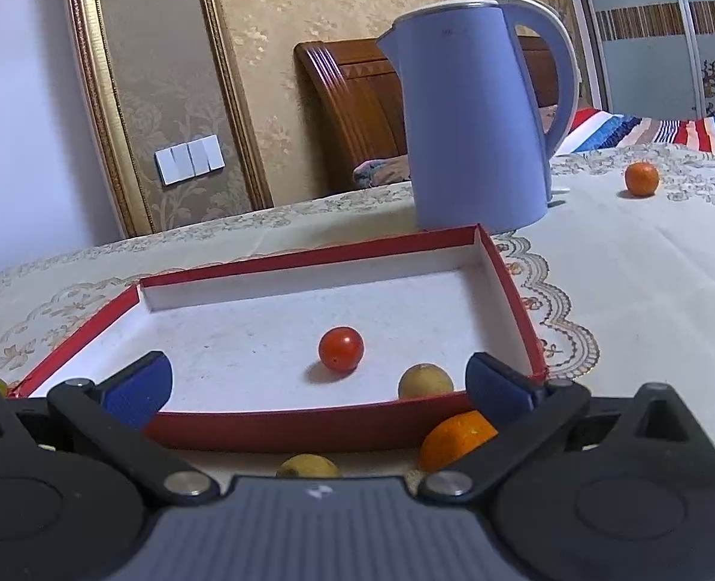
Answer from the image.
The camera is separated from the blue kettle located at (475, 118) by 394 millimeters.
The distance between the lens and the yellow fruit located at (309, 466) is 169 millimeters.
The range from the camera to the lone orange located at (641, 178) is 416 millimeters.
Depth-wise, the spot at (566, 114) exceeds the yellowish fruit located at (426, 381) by 203 millimeters.
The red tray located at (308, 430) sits 197 millimeters from the camera.
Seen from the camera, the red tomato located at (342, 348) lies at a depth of 254 millimeters.
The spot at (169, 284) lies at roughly 388 millimeters from the camera.
